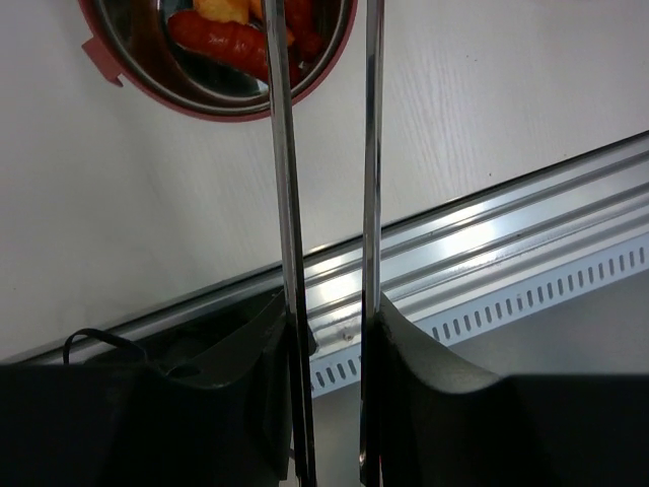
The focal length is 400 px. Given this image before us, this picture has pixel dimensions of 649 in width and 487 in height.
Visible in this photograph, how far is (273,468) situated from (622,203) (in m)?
0.416

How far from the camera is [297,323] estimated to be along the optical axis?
0.116 meters

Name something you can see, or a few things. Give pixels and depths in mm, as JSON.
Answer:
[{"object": "red sausage", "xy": [215, 33], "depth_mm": 258}]

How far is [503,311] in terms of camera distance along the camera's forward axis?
0.384 meters

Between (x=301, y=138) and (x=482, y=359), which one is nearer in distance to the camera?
(x=301, y=138)

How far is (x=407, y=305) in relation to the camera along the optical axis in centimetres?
36.8

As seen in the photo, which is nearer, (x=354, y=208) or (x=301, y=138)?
(x=301, y=138)

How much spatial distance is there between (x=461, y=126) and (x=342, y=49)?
0.510ft

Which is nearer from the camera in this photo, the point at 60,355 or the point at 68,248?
the point at 68,248

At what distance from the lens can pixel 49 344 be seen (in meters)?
0.339

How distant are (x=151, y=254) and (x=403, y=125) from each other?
0.234 m

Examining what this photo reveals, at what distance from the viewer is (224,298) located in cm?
34.5

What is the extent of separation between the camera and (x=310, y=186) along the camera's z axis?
33.0cm

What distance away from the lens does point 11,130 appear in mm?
289

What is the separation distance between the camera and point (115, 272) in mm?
328

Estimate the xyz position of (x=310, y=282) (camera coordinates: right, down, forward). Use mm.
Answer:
(-17, 34, 352)

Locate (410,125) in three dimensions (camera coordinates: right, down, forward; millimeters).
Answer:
(66, -98, 327)

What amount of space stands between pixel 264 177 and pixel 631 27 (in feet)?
1.083
